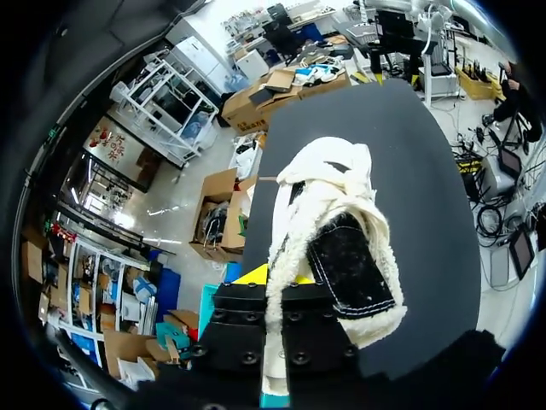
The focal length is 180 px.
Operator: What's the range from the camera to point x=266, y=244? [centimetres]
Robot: ~53.1 cm
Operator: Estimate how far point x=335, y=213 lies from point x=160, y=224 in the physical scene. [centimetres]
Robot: ~329.9 cm
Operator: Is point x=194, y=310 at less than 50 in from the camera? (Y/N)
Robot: N
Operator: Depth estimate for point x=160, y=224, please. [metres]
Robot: ~2.680 m
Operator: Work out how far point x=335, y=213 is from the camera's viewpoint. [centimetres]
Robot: ~10.8 cm
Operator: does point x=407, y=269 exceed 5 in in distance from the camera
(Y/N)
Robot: Y
